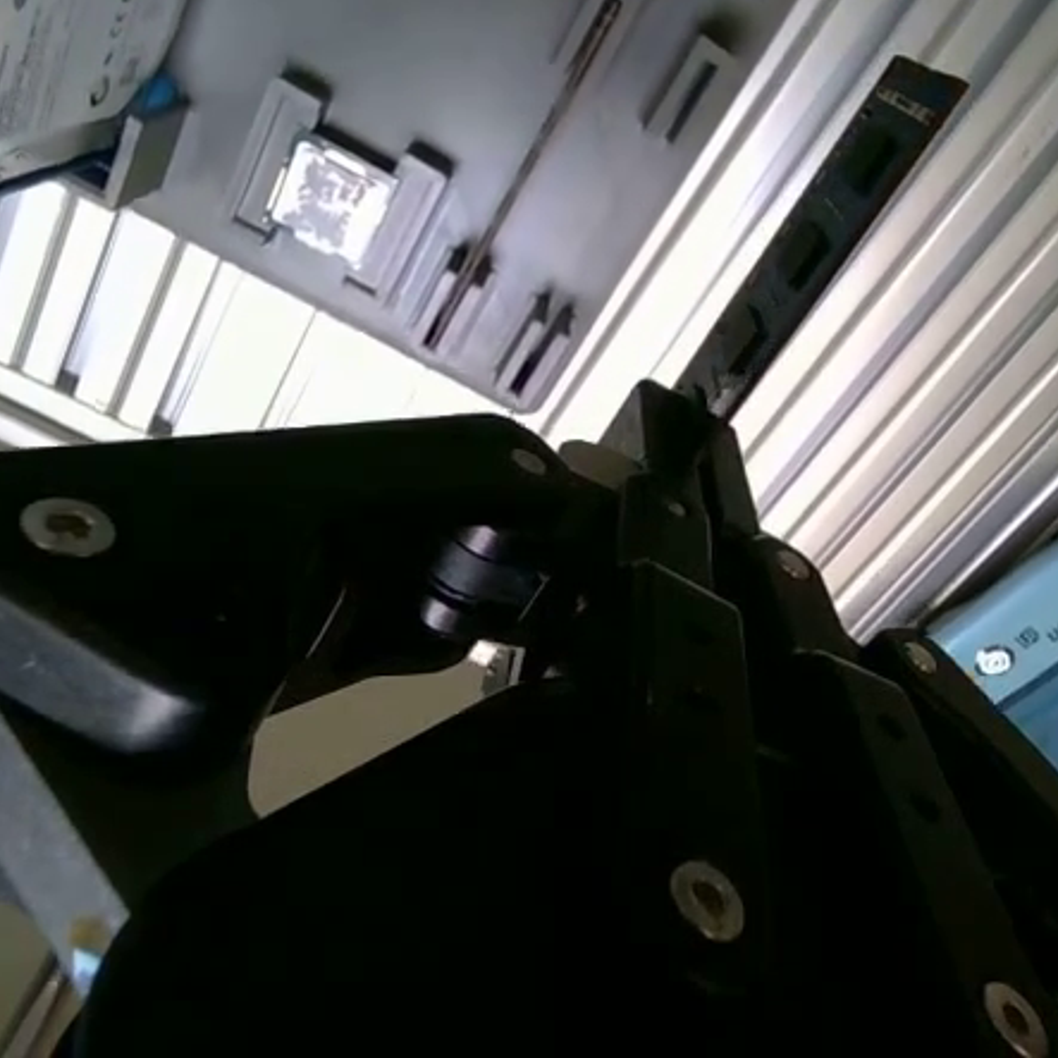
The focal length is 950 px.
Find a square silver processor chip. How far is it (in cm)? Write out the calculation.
Pixel: (330, 199)
Endpoints: (282, 176), (378, 224)
Apparent span = √((378 − 282)² + (224 − 176)²) = 107 px
Actual span ≈ 3.6 cm
Depth = focal length × actual span ÷ apparent span = 950 × 3.6 ÷ 107 = 32.0 cm
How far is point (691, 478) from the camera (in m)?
0.132
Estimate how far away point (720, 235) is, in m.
0.354
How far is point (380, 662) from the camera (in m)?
0.096
